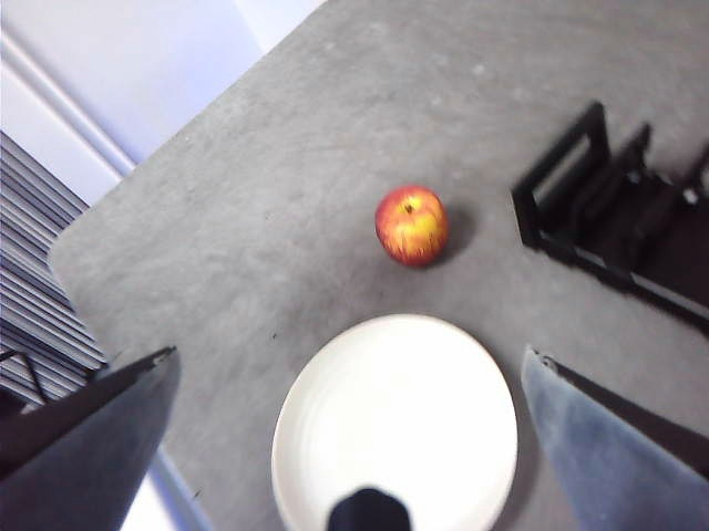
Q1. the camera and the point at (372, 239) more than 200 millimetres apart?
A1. yes

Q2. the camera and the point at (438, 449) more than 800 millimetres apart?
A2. no

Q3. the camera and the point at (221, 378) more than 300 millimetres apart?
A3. yes

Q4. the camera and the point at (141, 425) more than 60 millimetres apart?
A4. yes

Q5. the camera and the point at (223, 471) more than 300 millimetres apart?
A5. yes

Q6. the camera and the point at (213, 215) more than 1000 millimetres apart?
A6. no

